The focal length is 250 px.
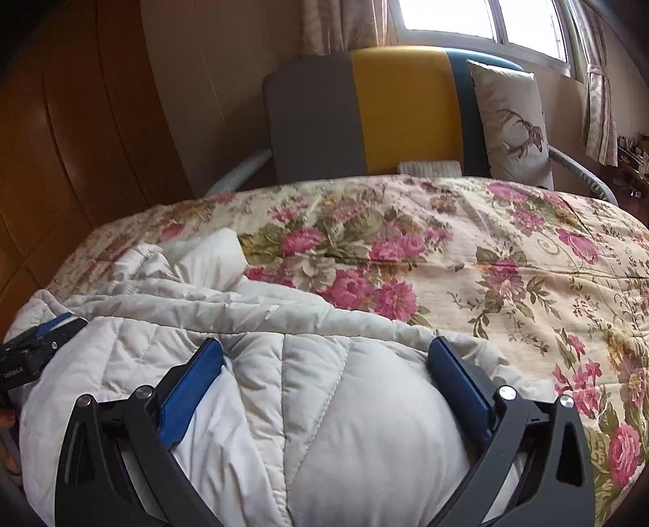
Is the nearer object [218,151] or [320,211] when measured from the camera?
[320,211]

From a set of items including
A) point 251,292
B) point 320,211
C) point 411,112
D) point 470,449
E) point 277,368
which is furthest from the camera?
point 411,112

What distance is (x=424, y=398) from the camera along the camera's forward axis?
0.09 m

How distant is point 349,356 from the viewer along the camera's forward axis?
113 mm

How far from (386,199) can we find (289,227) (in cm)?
13.9

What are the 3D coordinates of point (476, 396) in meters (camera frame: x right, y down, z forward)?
(0.052, 0.042, 0.066)

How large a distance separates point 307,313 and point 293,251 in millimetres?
152

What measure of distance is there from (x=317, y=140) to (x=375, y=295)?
0.92 meters

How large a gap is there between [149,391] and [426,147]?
3.432ft

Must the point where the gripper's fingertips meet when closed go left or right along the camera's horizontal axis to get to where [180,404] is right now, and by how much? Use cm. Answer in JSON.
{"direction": "left", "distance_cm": 5.2}

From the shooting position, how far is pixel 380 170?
0.93m

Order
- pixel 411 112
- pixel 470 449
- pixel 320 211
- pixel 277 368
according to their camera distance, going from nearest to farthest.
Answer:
pixel 470 449, pixel 277 368, pixel 320 211, pixel 411 112

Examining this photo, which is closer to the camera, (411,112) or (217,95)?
(411,112)

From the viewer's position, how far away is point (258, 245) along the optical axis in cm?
29.8

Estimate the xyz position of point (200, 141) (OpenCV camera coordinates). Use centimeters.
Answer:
(-76.1, -81.3, 124.2)

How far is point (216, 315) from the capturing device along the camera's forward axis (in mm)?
134

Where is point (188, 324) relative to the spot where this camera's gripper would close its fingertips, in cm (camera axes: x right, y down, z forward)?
(-8.3, -0.6, 0.3)

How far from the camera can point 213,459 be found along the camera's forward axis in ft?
0.21

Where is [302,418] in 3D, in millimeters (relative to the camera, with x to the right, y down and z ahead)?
(-9, 58, 88)

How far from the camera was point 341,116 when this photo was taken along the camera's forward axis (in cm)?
86.0

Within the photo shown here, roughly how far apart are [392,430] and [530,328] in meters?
0.17

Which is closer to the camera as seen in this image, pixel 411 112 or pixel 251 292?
pixel 251 292

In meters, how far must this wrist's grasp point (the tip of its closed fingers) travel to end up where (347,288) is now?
0.10

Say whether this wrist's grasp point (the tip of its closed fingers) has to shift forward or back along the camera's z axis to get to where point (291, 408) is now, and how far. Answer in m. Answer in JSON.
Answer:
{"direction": "back", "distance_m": 0.037}

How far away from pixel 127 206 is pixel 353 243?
1.30m

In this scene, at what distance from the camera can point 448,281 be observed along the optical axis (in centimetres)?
20.5

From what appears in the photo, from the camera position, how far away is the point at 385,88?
2.489 ft
